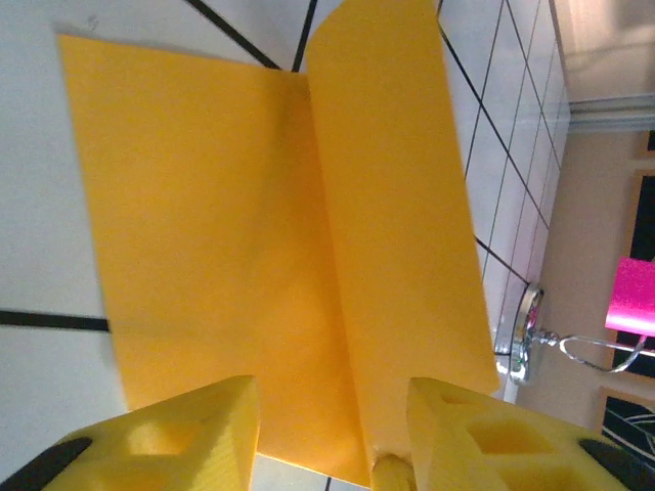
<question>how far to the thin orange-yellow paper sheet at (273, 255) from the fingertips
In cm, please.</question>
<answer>7.7</answer>
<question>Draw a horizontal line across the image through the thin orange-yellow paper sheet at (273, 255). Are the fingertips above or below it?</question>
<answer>below</answer>
